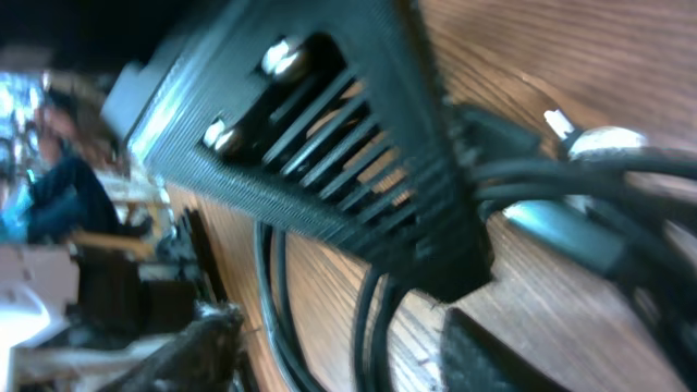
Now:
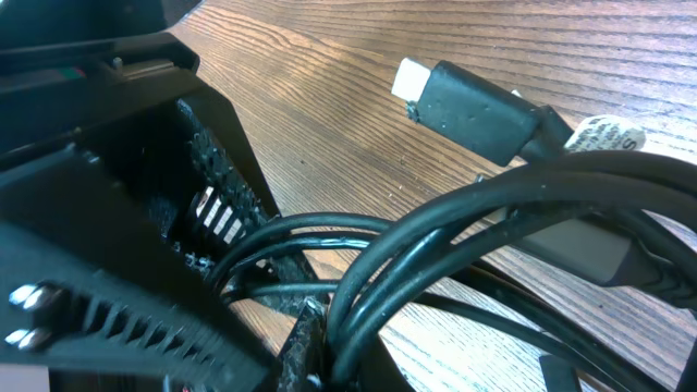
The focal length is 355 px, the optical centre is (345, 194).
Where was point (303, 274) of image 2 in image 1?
moved
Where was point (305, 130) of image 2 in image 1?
hidden
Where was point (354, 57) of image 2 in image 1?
[462, 49]
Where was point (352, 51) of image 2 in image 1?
[461, 43]
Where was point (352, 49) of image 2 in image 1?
[462, 41]
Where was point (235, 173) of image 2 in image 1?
moved
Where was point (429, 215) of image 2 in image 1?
moved
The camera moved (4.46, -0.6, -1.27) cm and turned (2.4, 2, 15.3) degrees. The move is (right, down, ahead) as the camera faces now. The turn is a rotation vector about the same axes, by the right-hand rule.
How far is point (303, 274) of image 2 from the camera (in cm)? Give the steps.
Match in image 1: it moved, so can't triangulate
Depth by eye: about 11.4 cm
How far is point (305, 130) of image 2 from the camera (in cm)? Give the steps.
Match in image 1: hidden, so can't triangulate
Depth by eye: about 34.2 cm
